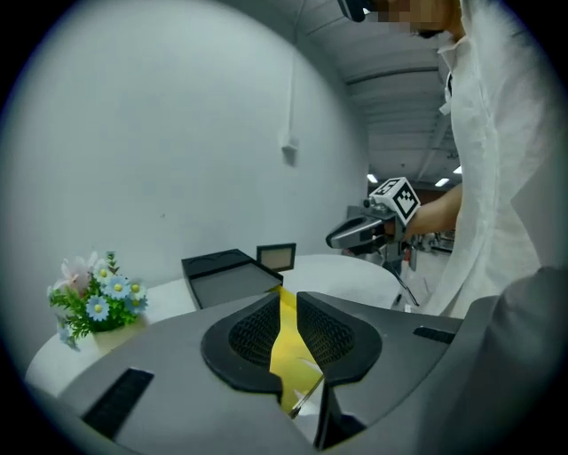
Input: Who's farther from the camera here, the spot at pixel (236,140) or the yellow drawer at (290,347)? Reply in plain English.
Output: I'd go with the spot at pixel (236,140).
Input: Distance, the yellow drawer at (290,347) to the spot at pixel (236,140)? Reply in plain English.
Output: My estimate is 631 millimetres.
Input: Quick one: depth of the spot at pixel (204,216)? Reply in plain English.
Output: That's 409 millimetres.
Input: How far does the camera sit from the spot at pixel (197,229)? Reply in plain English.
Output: Around 398 millimetres.
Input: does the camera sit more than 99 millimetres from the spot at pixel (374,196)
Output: yes
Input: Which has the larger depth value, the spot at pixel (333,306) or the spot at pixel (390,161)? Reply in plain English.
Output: That's the spot at pixel (390,161).
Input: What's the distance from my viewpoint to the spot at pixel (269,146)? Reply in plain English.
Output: 547 millimetres.
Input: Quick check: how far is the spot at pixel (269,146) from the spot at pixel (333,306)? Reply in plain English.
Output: Roughly 639 millimetres.
